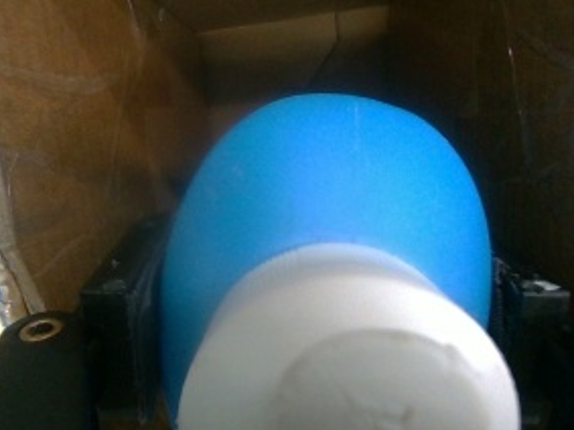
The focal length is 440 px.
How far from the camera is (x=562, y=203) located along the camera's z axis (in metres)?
0.083

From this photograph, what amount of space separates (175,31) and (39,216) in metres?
0.115

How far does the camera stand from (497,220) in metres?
0.092

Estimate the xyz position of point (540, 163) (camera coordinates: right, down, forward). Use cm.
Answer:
(4.9, -1.0, 8.9)

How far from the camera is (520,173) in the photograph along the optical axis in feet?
0.299

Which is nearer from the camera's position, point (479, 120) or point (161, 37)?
point (479, 120)

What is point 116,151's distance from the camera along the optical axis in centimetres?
11.1

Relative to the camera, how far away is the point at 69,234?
0.080 meters

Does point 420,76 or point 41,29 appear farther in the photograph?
point 420,76

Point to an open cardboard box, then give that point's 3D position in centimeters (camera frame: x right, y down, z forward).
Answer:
(59, 140), at (-4.6, -1.5, 8.6)

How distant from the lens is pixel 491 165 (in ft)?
0.360

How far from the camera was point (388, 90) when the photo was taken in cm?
21.3

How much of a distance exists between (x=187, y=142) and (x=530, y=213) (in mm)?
128

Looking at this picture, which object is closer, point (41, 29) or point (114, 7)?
point (41, 29)

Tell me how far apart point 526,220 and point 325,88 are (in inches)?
6.08

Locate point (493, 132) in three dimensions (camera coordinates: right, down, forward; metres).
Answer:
(0.047, -0.019, 0.104)

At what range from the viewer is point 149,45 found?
0.139m
